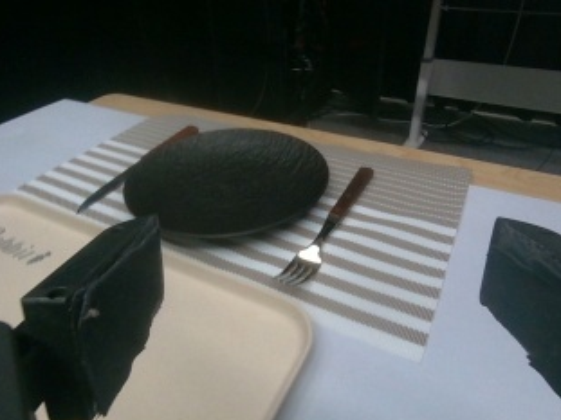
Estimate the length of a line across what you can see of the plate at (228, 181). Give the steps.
Real span ≈ 20.5 cm
Opposite edges: (125, 182), (327, 182)
Span in pixels = 327 − 125 = 202 px
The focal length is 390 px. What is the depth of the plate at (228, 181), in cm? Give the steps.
Depth = focal length × real span / span in pixels = 390 × 20.5 / 202 = 39.6 cm
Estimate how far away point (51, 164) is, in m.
0.48
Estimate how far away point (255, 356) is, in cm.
25.6
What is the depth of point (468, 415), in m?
0.22
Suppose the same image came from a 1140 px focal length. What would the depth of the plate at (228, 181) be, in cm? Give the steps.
Depth = focal length × real span / span in pixels = 1140 × 20.5 / 202 = 115.7 cm
